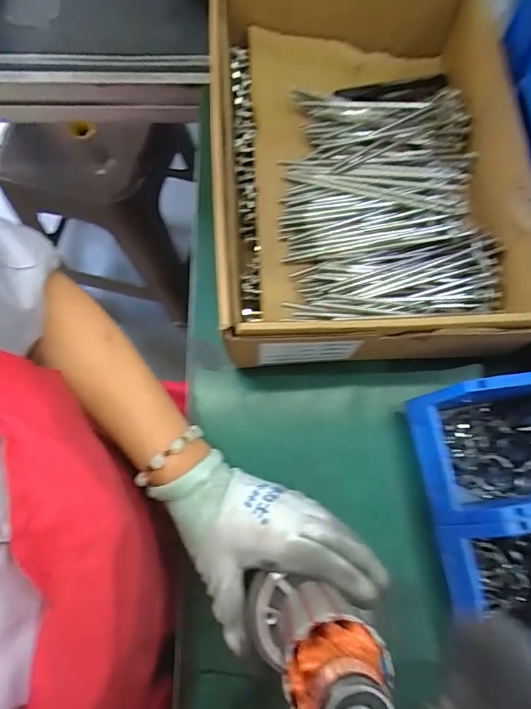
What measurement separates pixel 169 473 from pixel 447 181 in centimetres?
36.3

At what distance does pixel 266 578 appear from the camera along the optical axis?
310mm

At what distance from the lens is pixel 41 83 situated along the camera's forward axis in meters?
0.544

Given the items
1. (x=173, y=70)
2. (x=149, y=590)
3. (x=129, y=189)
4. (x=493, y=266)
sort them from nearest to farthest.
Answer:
1. (x=149, y=590)
2. (x=493, y=266)
3. (x=173, y=70)
4. (x=129, y=189)

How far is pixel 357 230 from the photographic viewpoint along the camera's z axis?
1.352ft

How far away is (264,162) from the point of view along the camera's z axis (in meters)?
0.438

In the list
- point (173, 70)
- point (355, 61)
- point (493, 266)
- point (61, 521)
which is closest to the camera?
point (61, 521)

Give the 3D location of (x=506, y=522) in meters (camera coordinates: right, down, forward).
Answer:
(0.177, 0.123, 0.318)

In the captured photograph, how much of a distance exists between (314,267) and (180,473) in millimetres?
208

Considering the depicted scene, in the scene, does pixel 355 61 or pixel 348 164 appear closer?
pixel 348 164

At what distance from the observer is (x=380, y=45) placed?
512 millimetres

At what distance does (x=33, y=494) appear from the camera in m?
0.199

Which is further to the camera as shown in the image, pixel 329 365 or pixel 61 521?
pixel 329 365

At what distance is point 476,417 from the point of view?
0.407m

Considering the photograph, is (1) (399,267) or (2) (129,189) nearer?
(1) (399,267)

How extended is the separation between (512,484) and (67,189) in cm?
84.8

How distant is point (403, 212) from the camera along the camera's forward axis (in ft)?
1.368

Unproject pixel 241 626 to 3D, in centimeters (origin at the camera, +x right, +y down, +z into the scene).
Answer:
(-1.6, 18.7, 30.4)

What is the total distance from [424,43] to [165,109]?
12.29 inches

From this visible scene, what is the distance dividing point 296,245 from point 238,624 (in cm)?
30.7

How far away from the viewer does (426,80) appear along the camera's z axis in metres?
0.490

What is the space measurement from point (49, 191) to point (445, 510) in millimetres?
839

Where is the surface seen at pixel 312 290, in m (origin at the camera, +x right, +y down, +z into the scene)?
(0.042, -0.055, 0.394)
